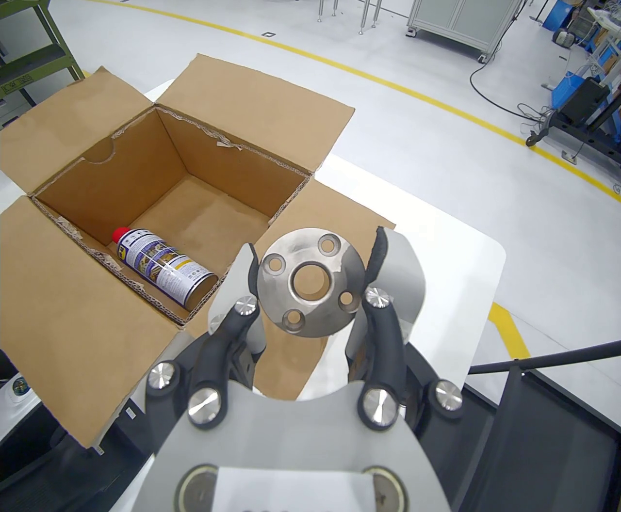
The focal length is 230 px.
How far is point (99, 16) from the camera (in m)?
2.297
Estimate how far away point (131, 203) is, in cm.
41.5
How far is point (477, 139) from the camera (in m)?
1.526
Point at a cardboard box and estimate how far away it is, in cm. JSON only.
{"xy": [212, 168], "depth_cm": 41.8}
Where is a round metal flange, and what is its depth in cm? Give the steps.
Location: (322, 315)
Edges: (299, 335), (321, 229)
Size in the image = √((321 - 299)² + (335 - 229)²) = 108 px
Physical size ≈ 5.7 cm
Depth = focal length × physical size / size in the image = 230 × 5.7 / 108 = 12.1 cm
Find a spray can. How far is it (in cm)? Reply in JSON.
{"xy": [186, 281], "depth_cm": 32.5}
